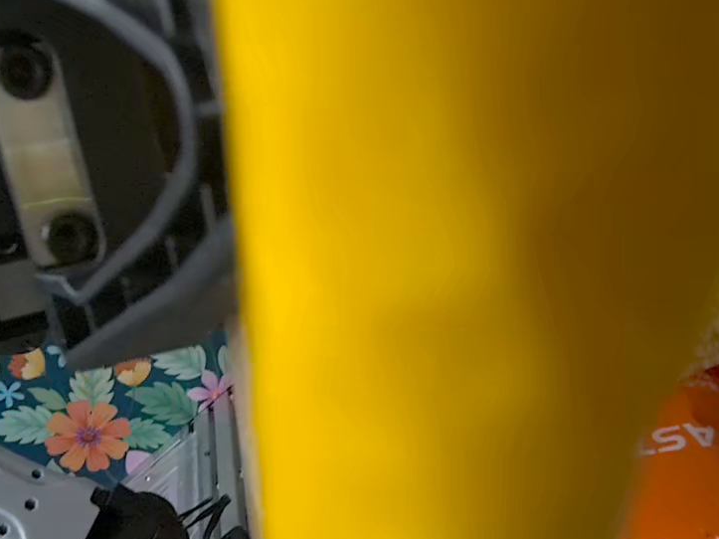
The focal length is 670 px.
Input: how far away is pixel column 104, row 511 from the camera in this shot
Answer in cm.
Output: about 42.5 cm
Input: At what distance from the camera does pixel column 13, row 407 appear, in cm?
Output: about 71.4 cm
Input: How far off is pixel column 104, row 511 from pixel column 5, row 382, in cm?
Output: about 34.9 cm
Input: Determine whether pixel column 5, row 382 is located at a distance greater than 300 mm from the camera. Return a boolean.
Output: true
